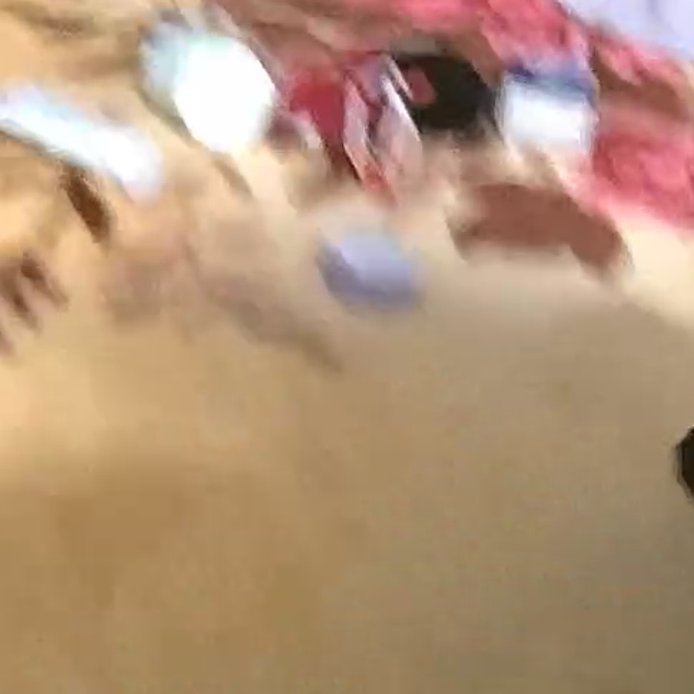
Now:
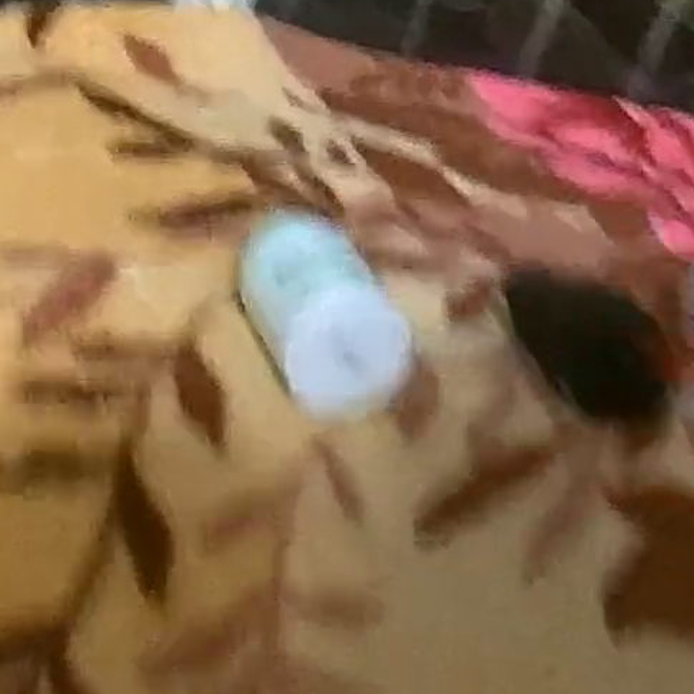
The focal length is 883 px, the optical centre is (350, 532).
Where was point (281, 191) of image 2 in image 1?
hidden
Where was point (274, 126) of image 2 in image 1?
[162, 13]
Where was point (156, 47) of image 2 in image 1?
out of view
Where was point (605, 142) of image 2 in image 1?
out of view
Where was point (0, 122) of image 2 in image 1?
out of view
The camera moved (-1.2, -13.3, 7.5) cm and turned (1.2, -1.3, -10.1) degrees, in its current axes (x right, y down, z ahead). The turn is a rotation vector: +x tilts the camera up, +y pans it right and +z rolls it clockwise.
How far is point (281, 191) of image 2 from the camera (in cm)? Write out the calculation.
Same point in image 1: hidden, so can't triangulate
Depth by eye: about 39.9 cm
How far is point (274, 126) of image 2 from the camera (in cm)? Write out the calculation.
Same point in image 1: (162, 13)
Lens distortion: too large to triangulate
Depth by eye: about 43.6 cm
